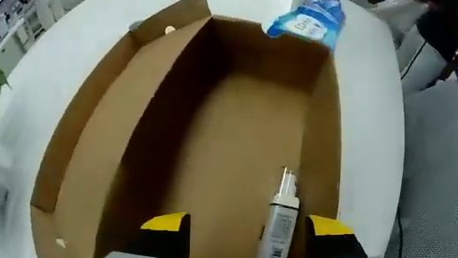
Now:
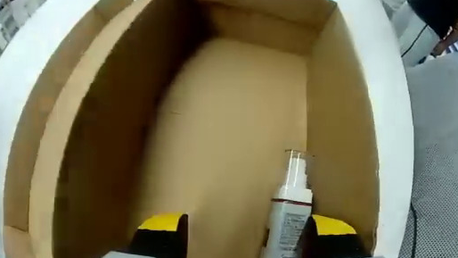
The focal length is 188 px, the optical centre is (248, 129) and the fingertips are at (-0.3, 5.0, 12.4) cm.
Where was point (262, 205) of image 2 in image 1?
[261, 208]
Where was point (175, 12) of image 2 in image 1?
[202, 50]
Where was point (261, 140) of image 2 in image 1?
[264, 159]
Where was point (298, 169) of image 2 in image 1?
[289, 181]
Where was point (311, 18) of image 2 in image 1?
[311, 61]
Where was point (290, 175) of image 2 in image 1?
[283, 186]
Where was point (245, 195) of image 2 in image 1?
[249, 199]
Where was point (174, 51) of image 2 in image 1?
[199, 83]
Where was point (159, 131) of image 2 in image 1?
[186, 149]
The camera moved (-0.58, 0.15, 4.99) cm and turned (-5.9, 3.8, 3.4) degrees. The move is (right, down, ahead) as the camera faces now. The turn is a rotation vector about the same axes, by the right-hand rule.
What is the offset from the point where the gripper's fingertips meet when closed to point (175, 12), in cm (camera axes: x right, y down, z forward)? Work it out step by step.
Match in image 1: (202, 50)
Lens distortion: too large to triangulate
Estimated depth ≈ 14.3 cm
Right of the camera ≈ -6.9 cm
Down from the camera ≈ -11.2 cm
Offset = (right, down, depth) - fingertips = (-6.9, -11.2, 14.3) - (-0.3, 5.0, 12.4) = (-6.6, -16.2, 1.9) cm
If I closed now, would that point be between the fingertips? no
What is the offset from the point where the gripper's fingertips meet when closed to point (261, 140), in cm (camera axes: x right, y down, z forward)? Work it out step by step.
Match in image 1: (264, 159)
Lens distortion: small
Without the rotation = (264, 159) rotated by (5.9, -3.8, -3.4) degrees = (253, 139)
Disparity in x = 253 - 261 = -8 px, too small to triangulate
Estimated depth ≈ 16.7 cm
Right of the camera = (x - centre x) × depth / focal length = (261 - 248) × 16.7 / 188 = 1.2 cm
Down from the camera = (y - centre y) × depth / focal length = (140 - 129) × 16.7 / 188 = 1.0 cm
Offset = (right, down, depth) - fingertips = (1.2, 1.0, 16.7) - (-0.3, 5.0, 12.4) = (1.5, -4.0, 4.3) cm
If I closed now, would that point be between the fingertips? no
